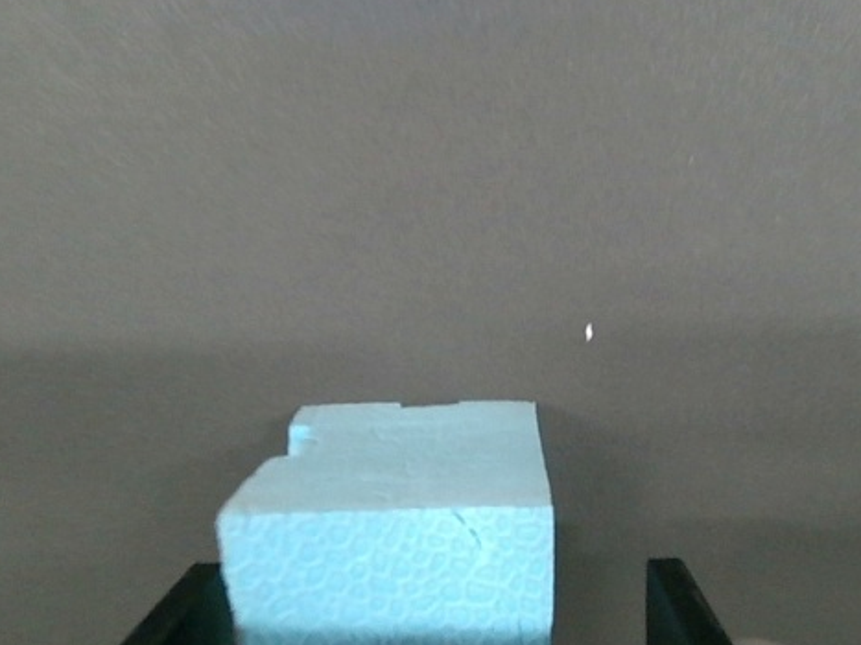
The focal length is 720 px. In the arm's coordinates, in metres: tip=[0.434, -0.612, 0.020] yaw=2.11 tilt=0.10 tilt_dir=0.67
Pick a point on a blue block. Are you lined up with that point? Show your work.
Blue block: at (391, 596)
Where the gripper would land: (442, 607)
Offset right in the image ≈ -0.006 m
Offset up in the image ≈ 0.022 m
Image right, in the arm's axes = (cos(yaw), sin(yaw)) = (cos(2.11), sin(2.11)) = (-0.513, 0.858)
Image up, in the arm's axes = (-sin(yaw), cos(yaw)) = (-0.858, -0.513)
Move = offset right × image right + offset up × image up = -0.006 × (-0.513, 0.858) + 0.022 × (-0.858, -0.513) = (-0.016, -0.016) m
Goal = tip + move = (0.434, -0.612) + (-0.016, -0.016) = (0.418, -0.628) m
Distance to move = √((-0.016)² + (-0.016)²) = 0.023 m
Lined up (within 0.02 m)? 0.023 ≥ 0.02, so no
